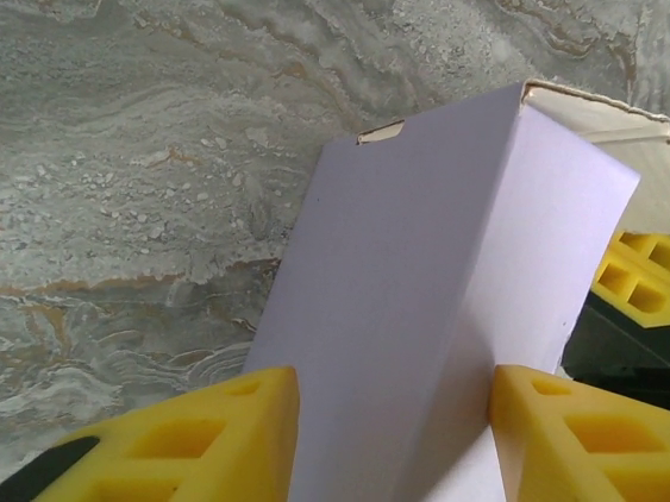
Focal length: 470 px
Along the camera's viewing axis, the box seen at <440, 252> is 0.094 m out.
You point straight at the box seen at <440, 252> after moving 0.009 m right and 0.025 m up.
